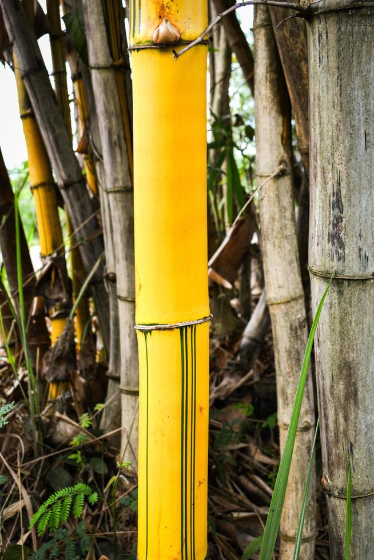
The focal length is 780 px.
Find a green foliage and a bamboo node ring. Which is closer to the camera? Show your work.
Green foliage: at (62, 507), depth ≈ 107.1 cm
Bamboo node ring: at (166, 45), depth ≈ 83.8 cm
Compare the depths: 83.8 < 107.1
Answer: bamboo node ring
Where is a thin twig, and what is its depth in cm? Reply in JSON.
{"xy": [242, 211], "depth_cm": 102.3}
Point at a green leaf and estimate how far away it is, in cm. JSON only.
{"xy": [237, 182], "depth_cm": 155.5}
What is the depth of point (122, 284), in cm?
116.3
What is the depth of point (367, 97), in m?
0.875
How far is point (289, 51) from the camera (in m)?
1.012
